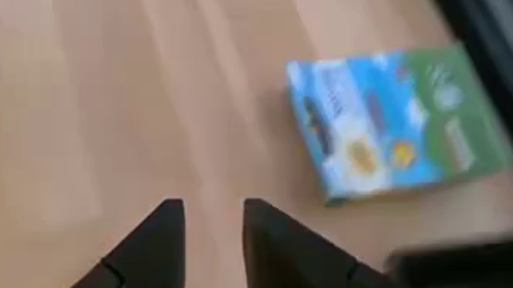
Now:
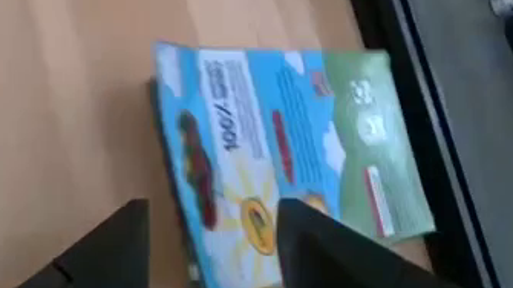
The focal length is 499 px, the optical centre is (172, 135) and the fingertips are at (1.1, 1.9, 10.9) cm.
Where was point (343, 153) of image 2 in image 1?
[424, 113]
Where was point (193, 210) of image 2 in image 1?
[317, 149]
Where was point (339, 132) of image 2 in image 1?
[420, 100]
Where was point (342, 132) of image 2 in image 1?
[423, 100]
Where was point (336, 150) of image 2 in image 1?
[418, 112]
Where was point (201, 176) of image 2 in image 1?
[321, 132]
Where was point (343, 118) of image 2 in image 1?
[424, 91]
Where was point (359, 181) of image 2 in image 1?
[437, 131]
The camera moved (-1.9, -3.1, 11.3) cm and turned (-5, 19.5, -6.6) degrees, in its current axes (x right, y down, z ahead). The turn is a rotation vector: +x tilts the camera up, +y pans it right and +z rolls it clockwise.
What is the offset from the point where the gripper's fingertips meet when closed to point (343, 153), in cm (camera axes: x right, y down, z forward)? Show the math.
Match in image 1: (424, 113)
Lens distortion: small
With the camera's turn undone = (424, 113) rotated by (5, -19.5, 6.6) degrees = (240, 90)
Shift in x = 240 - 343 = -103 px
Pixels from centre = 240 - 172 = 68 px
Depth = (focal length × move right - pixels from centre × move ahead) / shift = (499 × (-1.9) - 68 × 11.3) / (-103) = (-948.1 - 768.4) / (-103) = -1716.5 / (-103) = 16.7 cm
Right of the camera = (x - centre x) × depth / focal length = (343 - 172) × 16.7 / 499 = 5.7 cm
Down from the camera = (y - centre y) × depth / focal length = (153 - 135) × 16.7 / 499 = 0.6 cm
Offset = (right, down, depth) - fingertips = (5.7, 0.6, 16.7) - (1.1, 1.9, 10.9) = (4.6, -1.3, 5.8) cm
Between the fingers? no
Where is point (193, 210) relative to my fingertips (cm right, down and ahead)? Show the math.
Match in image 1: (317, 149)
Lens distortion: small
With the camera's turn undone = (317, 149) rotated by (5, -19.5, 6.6) degrees = (144, 112)
Shift in y = 112 - 210 = -98 px
Pixels from centre = 112 - 135 = -23 px
Depth = (focal length × move down - pixels from centre × move ahead) / shift = (499 × (-3.1) - (-23) × 11.3) / (-98) = (-1546.9 - (-259.9)) / (-98) = -1287 / (-98) = 13.1 cm
Right of the camera = (x - centre x) × depth / focal length = (193 - 172) × 13.1 / 499 = 0.6 cm
Down from the camera = (y - centre y) × depth / focal length = (210 - 135) × 13.1 / 499 = 2.0 cm
Offset = (right, down, depth) - fingertips = (0.6, 2.0, 13.1) - (1.1, 1.9, 10.9) = (-0.5, 0.1, 2.2) cm
Between the fingers? no
